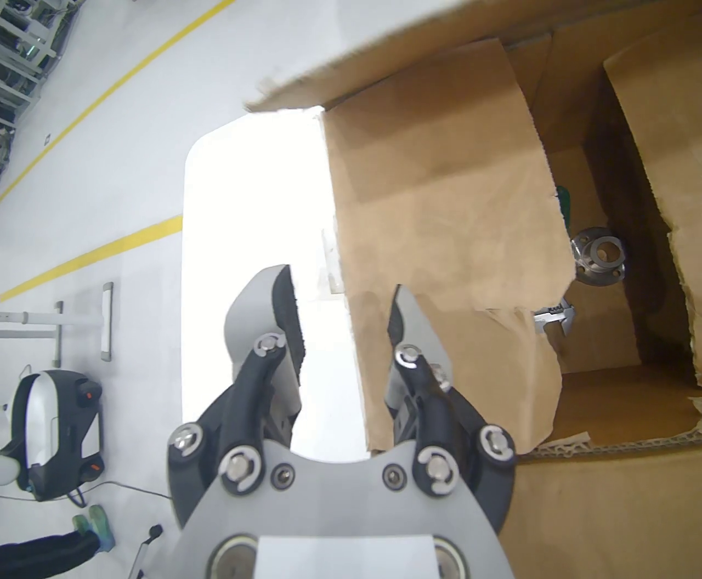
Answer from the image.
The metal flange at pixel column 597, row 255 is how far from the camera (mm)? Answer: 241 millimeters.
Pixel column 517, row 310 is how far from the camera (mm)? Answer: 128 millimeters.
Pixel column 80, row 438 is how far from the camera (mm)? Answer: 1292 millimeters.
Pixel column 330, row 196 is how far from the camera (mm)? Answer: 363 millimeters.
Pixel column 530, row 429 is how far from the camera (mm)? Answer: 123 millimeters.
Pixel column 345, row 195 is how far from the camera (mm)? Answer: 167 millimeters.
